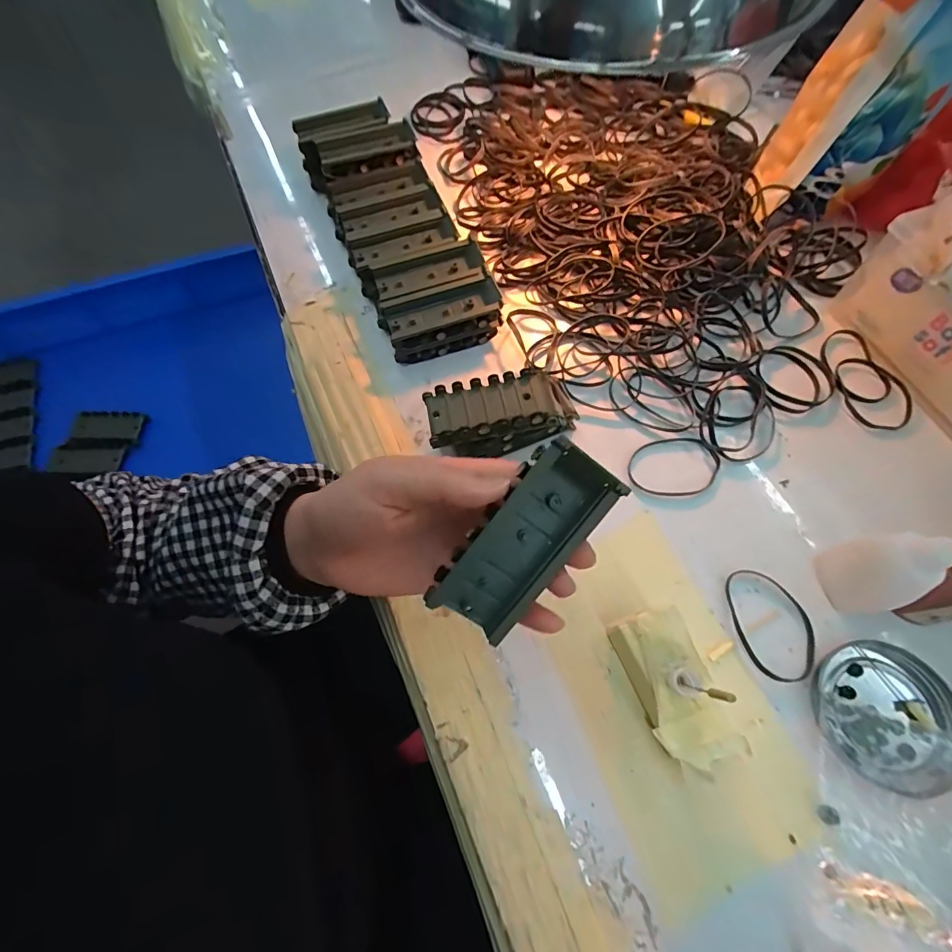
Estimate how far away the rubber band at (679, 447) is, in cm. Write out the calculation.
Edges: (626, 467), (720, 467)
Real span ~ 7.1 cm
Span in pixels = 720 - 626 = 94 px
Focal length ~ 450 px
Distance from the camera = focal length * real span / span in pixels = 450 * 7.1 / 94 = 34.0 cm
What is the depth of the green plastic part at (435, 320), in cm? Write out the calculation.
Edges: (390, 341), (501, 305)
Real span ~ 10.2 cm
Span in pixels = sqrt((501 - 390)**2 + (341 - 305)**2) = 117 px
Distance from the camera = focal length * real span / span in pixels = 450 * 10.2 / 117 = 39.2 cm
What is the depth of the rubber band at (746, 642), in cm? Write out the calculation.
Edges: (737, 569), (804, 680)
Real span ~ 8.4 cm
Span in pixels = sqrt((804 - 737)**2 + (680 - 569)**2) = 130 px
Distance from the camera = focal length * real span / span in pixels = 450 * 8.4 / 130 = 29.1 cm
